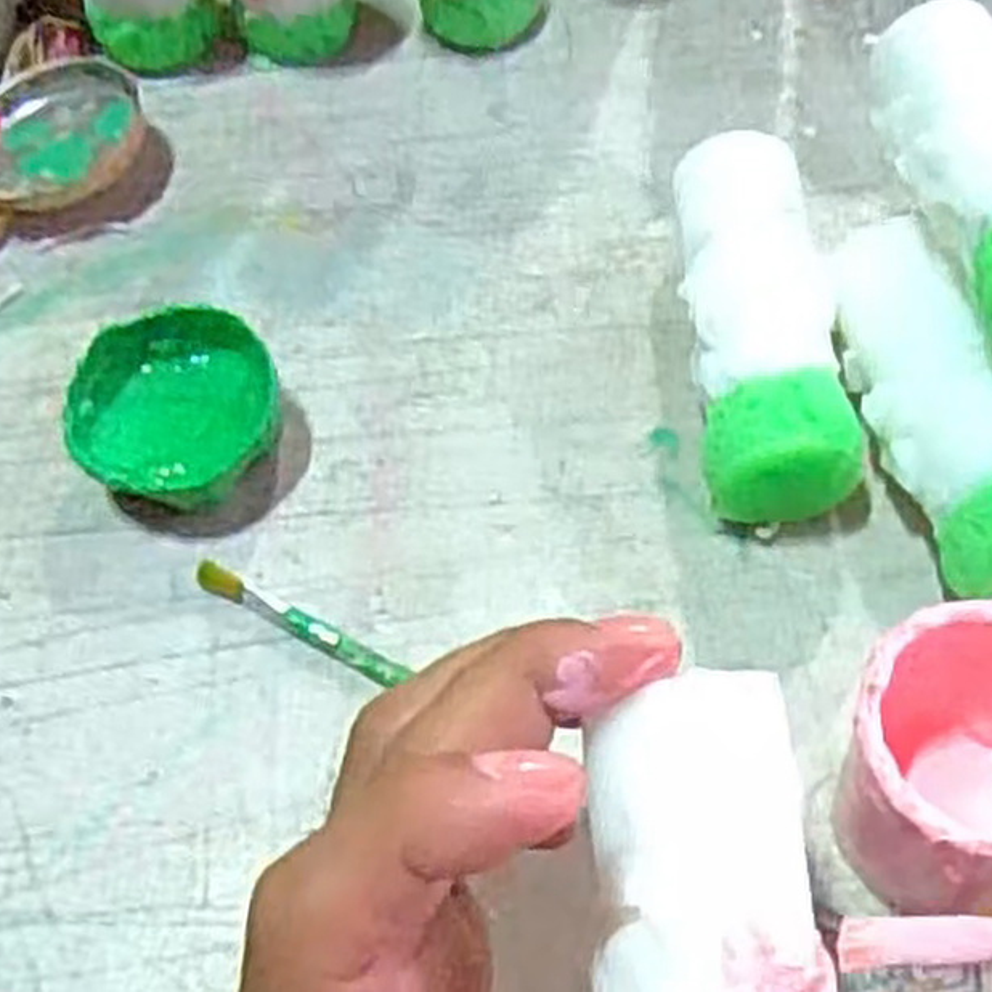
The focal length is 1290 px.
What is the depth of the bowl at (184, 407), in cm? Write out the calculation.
Edge pixels: (62, 409), (281, 409)
Real size: about 5.9 cm
Size in pixels = 281 - 62 = 219 px
Depth = focal length * real size / size in pixels = 1290 * 5.9 / 219 = 34.8 cm
